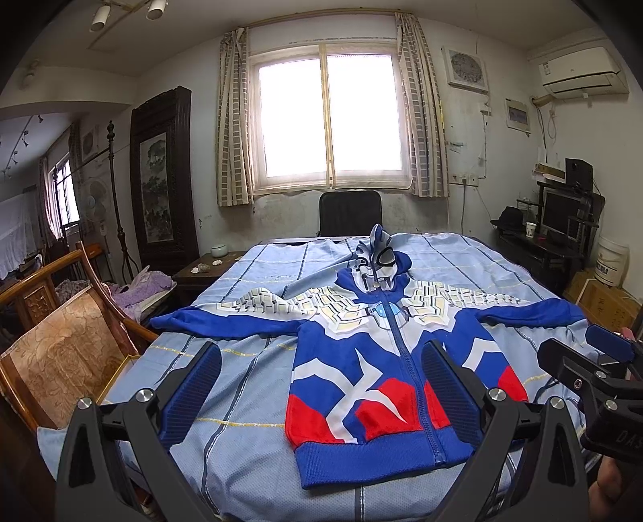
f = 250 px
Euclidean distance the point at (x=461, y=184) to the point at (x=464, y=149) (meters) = 0.27
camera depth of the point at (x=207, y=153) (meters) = 1.61
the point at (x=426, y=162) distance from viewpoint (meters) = 1.35
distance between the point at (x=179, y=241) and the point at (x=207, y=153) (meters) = 0.73
